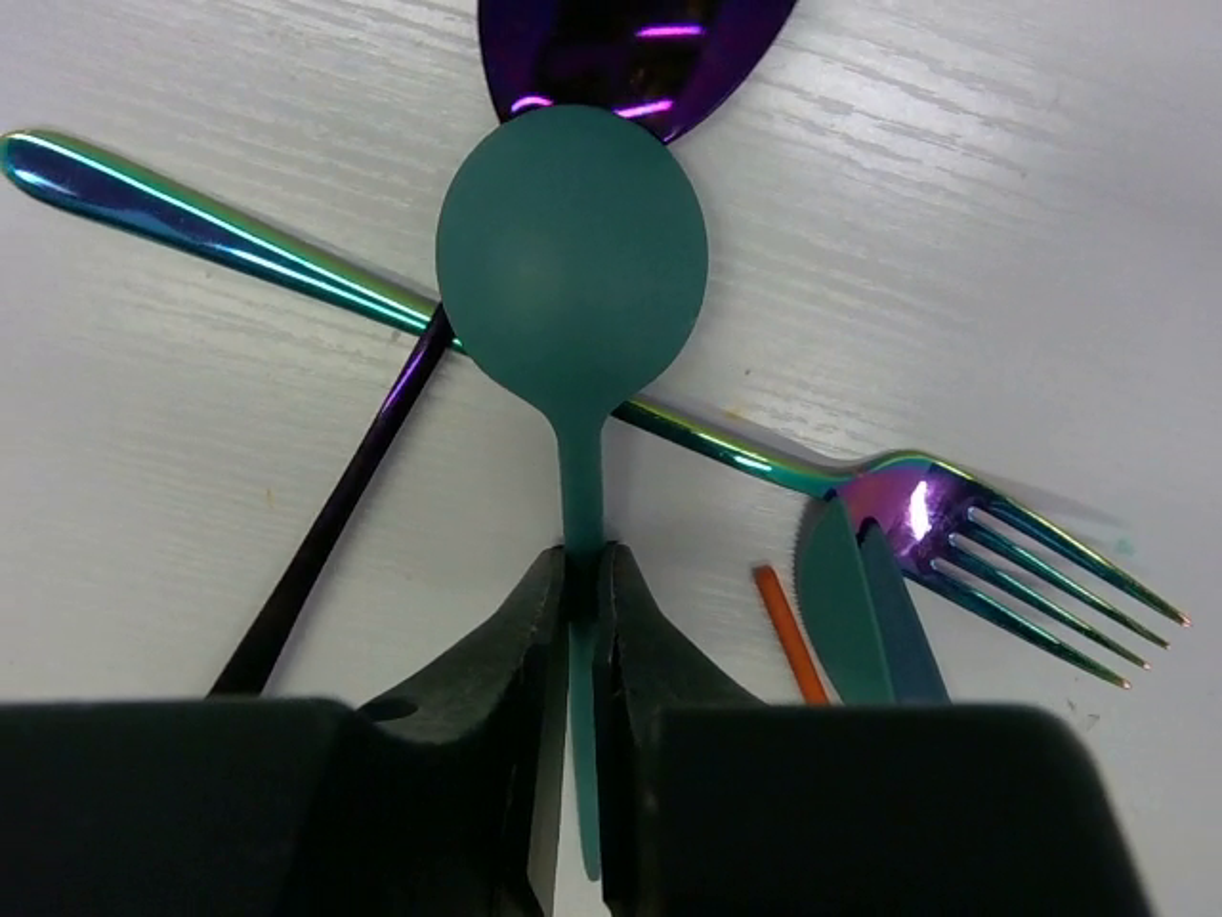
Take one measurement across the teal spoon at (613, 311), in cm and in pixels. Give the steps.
True size: about 3.9 cm
Edge pixels: (489, 375), (707, 264)
Size in the image = sqrt((707 - 489)^2 + (375 - 264)^2) = 245 px
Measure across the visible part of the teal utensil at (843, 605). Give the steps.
True size: about 1.4 cm
Edge pixels: (801, 616), (871, 599)
Size in the image = sqrt((871 - 801)^2 + (616 - 599)^2) = 72 px
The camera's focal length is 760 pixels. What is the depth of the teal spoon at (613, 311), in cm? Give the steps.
Distance from the camera = focal length * true size / size in the image = 760 * 3.9 / 245 = 12.1 cm
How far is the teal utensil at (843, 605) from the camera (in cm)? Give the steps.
Distance from the camera = focal length * true size / size in the image = 760 * 1.4 / 72 = 14.8 cm
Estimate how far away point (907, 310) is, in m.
0.129
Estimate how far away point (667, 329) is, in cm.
11.9
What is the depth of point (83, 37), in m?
0.114
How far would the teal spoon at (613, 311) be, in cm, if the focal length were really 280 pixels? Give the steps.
Distance from the camera = focal length * true size / size in the image = 280 * 3.9 / 245 = 4.5 cm
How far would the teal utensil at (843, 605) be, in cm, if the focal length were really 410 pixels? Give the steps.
Distance from the camera = focal length * true size / size in the image = 410 * 1.4 / 72 = 8.0 cm
